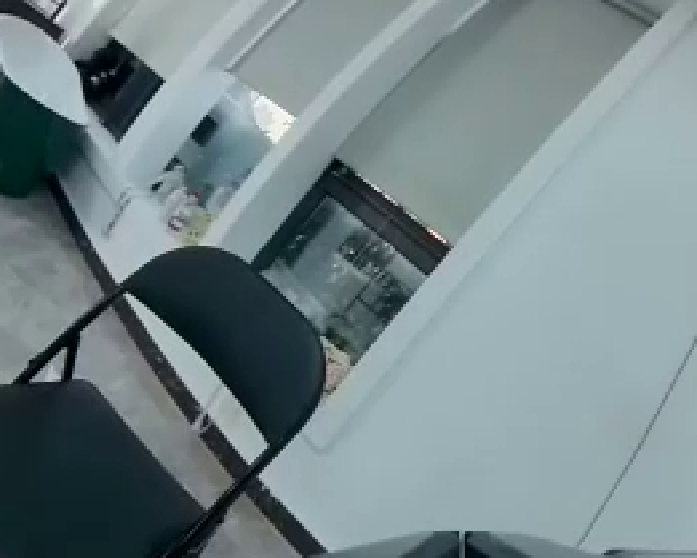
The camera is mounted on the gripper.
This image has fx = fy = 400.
### How far would I have to move to get from point (364, 41) to point (407, 161) in a straight line? In feet, please.
2.3

### Is point (356, 311) nearer the camera than point (543, 428), or is it the reverse?
point (543, 428)

### Point (364, 41) or point (217, 68): which one is farther away from the camera?
point (217, 68)

### What is the true 3D distance from point (543, 428) to point (604, 287)? In feet, please.
1.5

### Determine whether point (503, 524) is positioned at a distance of less than 5 ft from the camera. Yes or no?
Yes.

